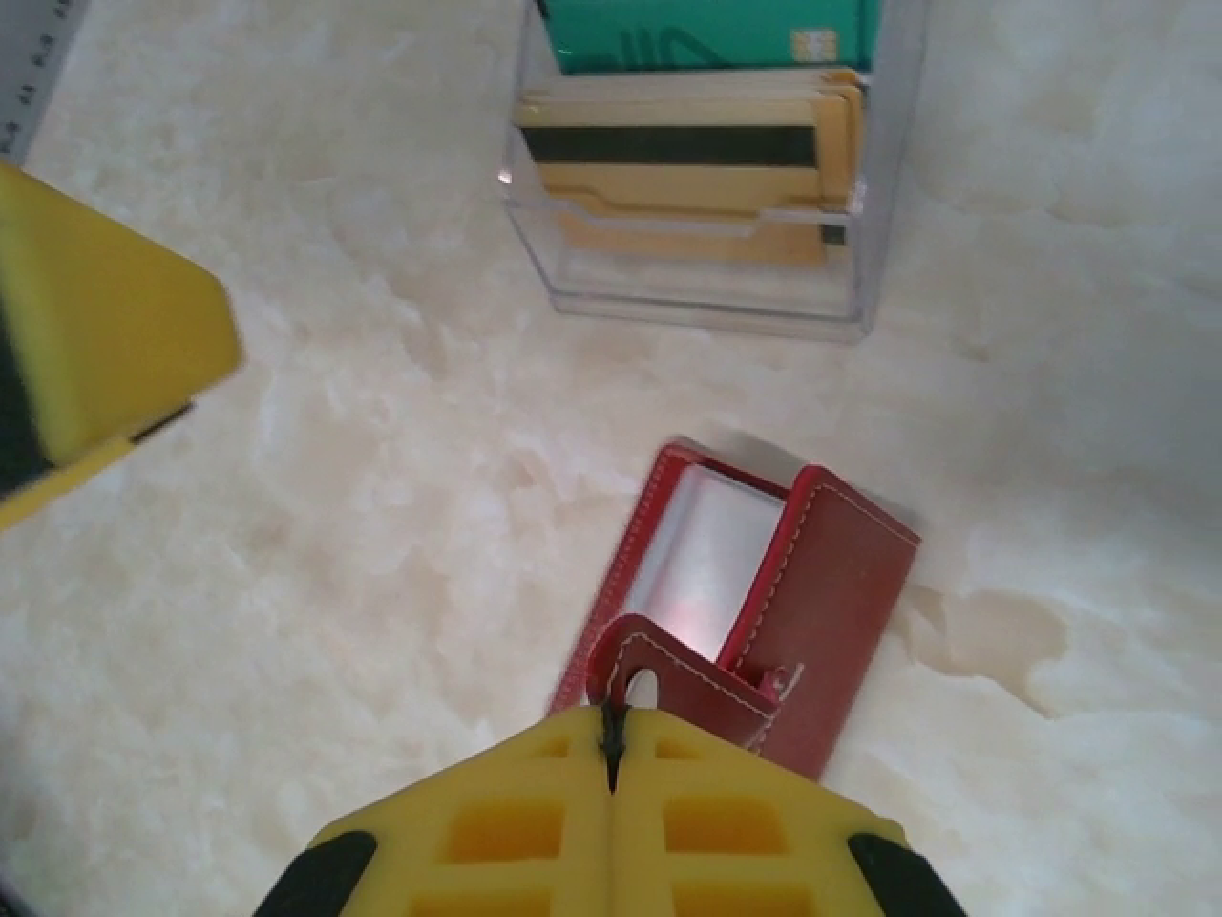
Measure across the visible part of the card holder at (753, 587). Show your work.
Real size ≈ 8.0 cm
Edge pixels: (614, 558), (867, 666)
Apparent size = √((867 − 614)² + (666 − 558)²) = 275 px
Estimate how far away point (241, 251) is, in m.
0.328
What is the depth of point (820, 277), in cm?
22.5
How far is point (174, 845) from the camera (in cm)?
29.6
